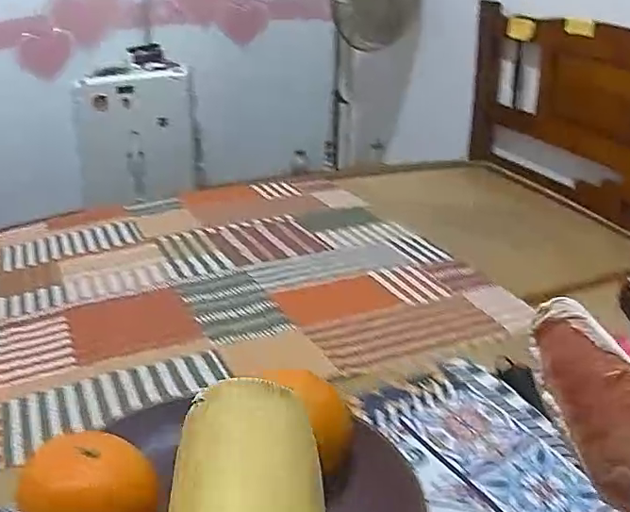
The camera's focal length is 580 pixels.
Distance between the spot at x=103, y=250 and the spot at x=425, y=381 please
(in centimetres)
82.3
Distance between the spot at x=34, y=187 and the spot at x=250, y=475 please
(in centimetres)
207.9
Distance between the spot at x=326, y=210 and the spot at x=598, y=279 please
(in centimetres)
58.6
